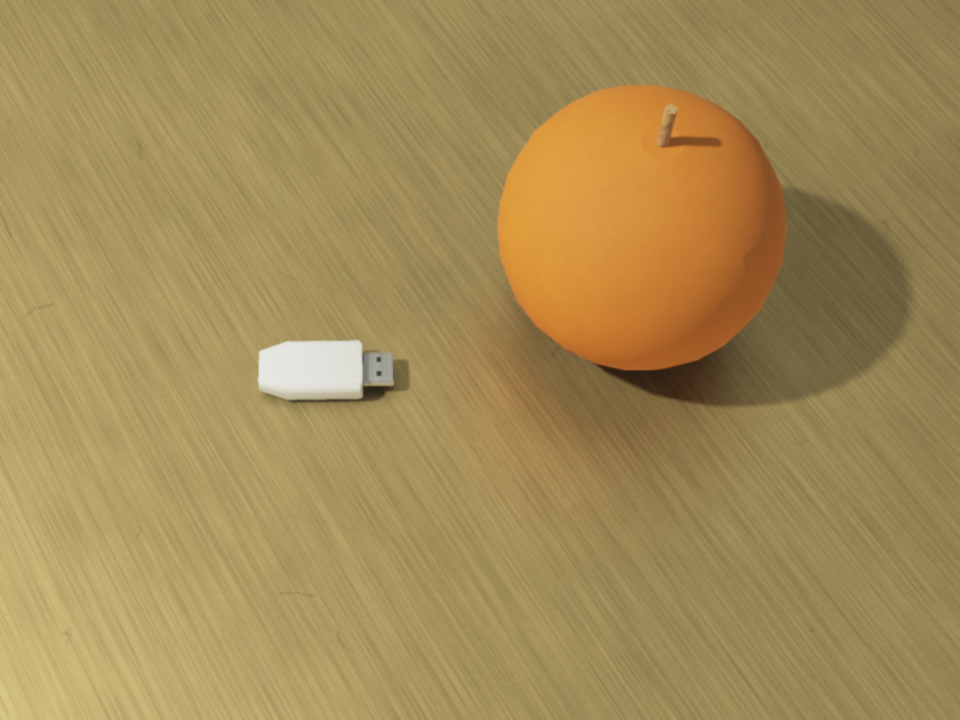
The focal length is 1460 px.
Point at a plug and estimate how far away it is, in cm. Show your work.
Pixel: (322, 370)
Edges: (259, 370), (393, 370)
Apparent size = 393 - 259 = 134 px
Real size: about 2.9 cm
Depth = focal length * real size / apparent size = 1460 * 2.9 / 134 = 31.6 cm
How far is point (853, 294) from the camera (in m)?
0.349
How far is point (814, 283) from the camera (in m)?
0.350
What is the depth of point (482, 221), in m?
0.354
